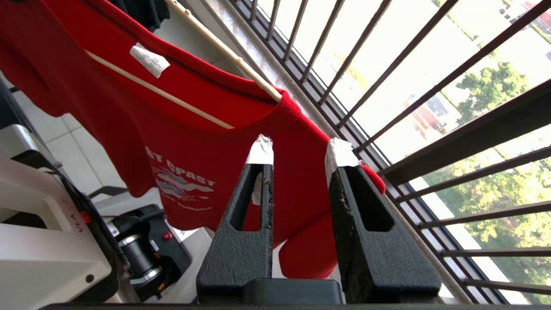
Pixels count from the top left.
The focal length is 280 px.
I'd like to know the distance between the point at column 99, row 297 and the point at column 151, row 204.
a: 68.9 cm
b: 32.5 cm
a: 68.9 cm
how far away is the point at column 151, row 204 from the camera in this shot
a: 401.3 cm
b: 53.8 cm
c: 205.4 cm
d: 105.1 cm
d: 105.1 cm
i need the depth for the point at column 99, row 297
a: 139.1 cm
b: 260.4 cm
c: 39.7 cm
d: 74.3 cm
c: 39.7 cm
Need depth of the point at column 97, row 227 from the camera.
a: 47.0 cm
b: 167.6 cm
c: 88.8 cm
a: 47.0 cm
